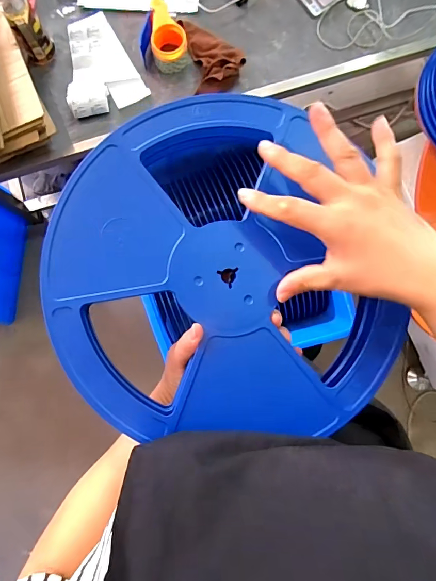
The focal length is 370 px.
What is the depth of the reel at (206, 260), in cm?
32.6
